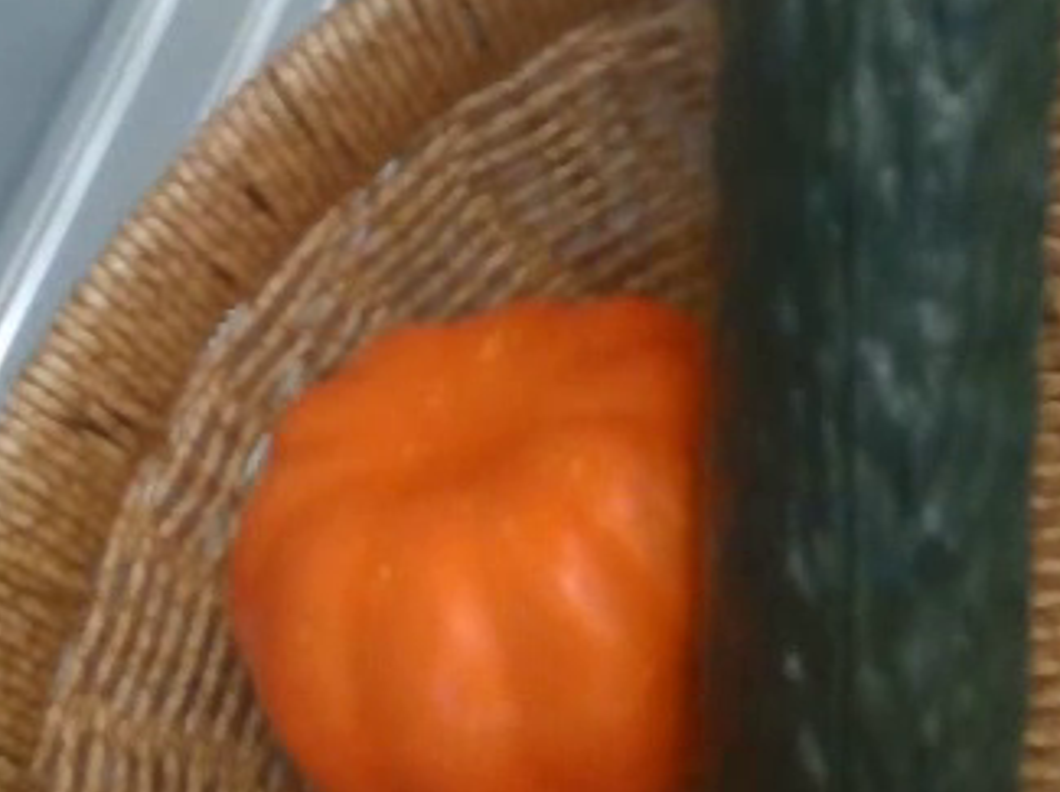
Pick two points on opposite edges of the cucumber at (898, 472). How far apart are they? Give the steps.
Real size ~ 3.4 cm
Opposite edges: (724, 463), (1030, 479)
Size in the image = sqrt((1030 - 724)**2 + (479 - 463)**2) = 306 px
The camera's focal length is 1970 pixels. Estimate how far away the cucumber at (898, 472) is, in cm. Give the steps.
Depth = focal length * real size / size in the image = 1970 * 3.4 / 306 = 21.9 cm
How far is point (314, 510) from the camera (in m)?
0.253
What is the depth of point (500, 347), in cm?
26.8
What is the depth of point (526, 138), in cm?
29.2
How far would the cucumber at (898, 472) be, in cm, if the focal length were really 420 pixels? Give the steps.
Depth = focal length * real size / size in the image = 420 * 3.4 / 306 = 4.7 cm
